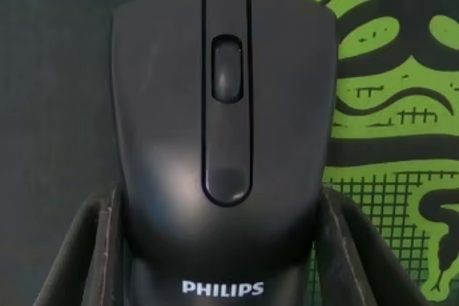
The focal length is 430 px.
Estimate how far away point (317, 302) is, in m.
0.14
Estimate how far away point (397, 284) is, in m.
0.09
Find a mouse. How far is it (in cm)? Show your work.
Location: (224, 47)
Edge pixels: (121, 171), (322, 171)
Span in the image = 322 − 121 = 201 px
Physical span ≈ 5.0 cm
Distance from the camera = focal length × physical span / span in the image = 430 × 5.0 / 201 = 10.7 cm
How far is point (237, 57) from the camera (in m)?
0.10
